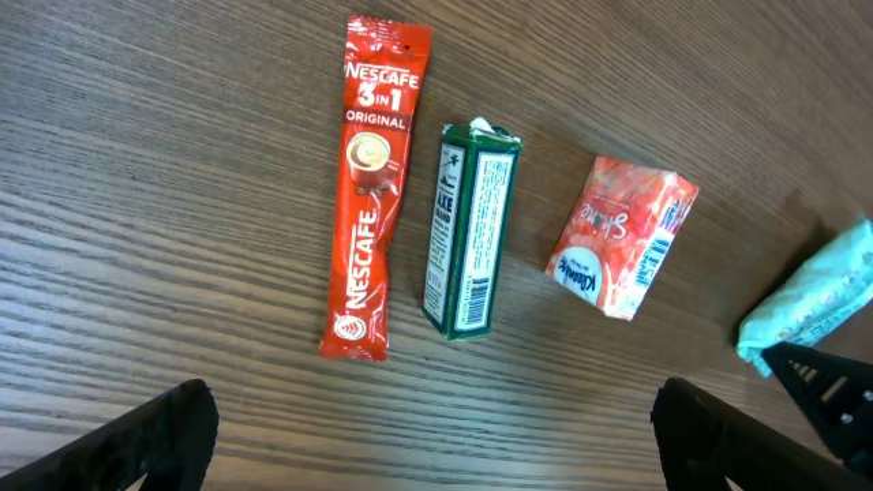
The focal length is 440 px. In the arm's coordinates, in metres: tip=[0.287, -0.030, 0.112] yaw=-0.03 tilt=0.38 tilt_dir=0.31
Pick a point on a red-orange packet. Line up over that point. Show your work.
Red-orange packet: at (386, 45)
Going straight down, the gripper lands at: (344, 242)
Error right in the image ≈ 0.022 m
Error up in the image ≈ 0.082 m
Image right, in the arm's axes = (cos(yaw), sin(yaw)) = (cos(-0.03), sin(-0.03)) = (1.000, -0.030)
Image up, in the arm's axes = (-sin(yaw), cos(yaw)) = (0.030, 1.000)
Move = error right × image right + error up × image up = 0.022 × (1.000, -0.030) + 0.082 × (0.030, 1.000) = (0.024, 0.081) m
Goal = tip + move = (0.287, -0.030) + (0.024, 0.081) = (0.311, 0.051) m
Length of the move = √(0.024² + 0.081²) = 0.084 m
Already lined up (within 0.02 m)? 0.084 ≥ 0.02, so no
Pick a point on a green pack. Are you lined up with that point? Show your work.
Green pack: at (480, 150)
Going straight down, the gripper lands at: (344, 242)
Error right in the image ≈ 0.054 m
Error up in the image ≈ 0.042 m
Image right, in the arm's axes = (cos(yaw), sin(yaw)) = (cos(-0.03), sin(-0.03)) = (1.000, -0.030)
Image up, in the arm's axes = (-sin(yaw), cos(yaw)) = (0.030, 1.000)
Move = error right × image right + error up × image up = 0.054 × (1.000, -0.030) + 0.042 × (0.030, 1.000) = (0.055, 0.040) m
Goal = tip + move = (0.287, -0.030) + (0.055, 0.040) = (0.342, 0.010) m
Length of the move = √(0.055² + 0.040²) = 0.068 m
Lined up (within 0.02 m)? 0.068 ≥ 0.02, so no
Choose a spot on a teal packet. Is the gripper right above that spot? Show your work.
Teal packet: at (825, 292)
Going straight down, the gripper lands at: (344, 242)
Error right in the image ≈ 0.345 m
Error up in the image ≈ -0.071 m
Image right, in the arm's axes = (cos(yaw), sin(yaw)) = (cos(-0.03), sin(-0.03)) = (1.000, -0.030)
Image up, in the arm's axes = (-sin(yaw), cos(yaw)) = (0.030, 1.000)
Move = error right × image right + error up × image up = 0.345 × (1.000, -0.030) + (-0.071) × (0.030, 1.000) = (0.343, -0.081) m
Goal = tip + move = (0.287, -0.030) + (0.343, -0.081) = (0.630, -0.111) m
Length of the move = √(0.343² + (-0.081)²) = 0.352 m
Lined up (within 0.02 m)? 0.352 ≥ 0.02, so no
